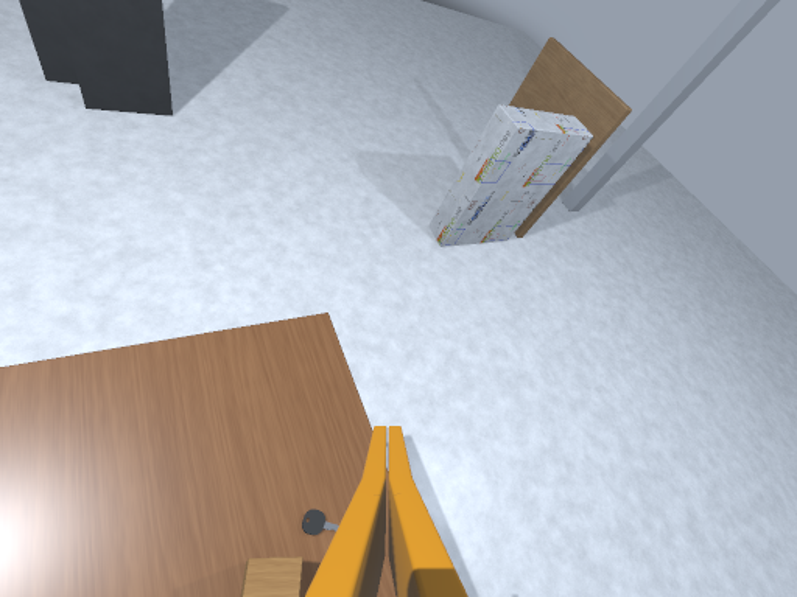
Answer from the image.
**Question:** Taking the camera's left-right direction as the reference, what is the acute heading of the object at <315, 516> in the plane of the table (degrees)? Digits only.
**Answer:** 12

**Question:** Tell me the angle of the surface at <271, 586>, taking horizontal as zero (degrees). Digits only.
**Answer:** 0

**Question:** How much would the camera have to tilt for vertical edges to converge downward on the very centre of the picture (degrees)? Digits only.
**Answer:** 42

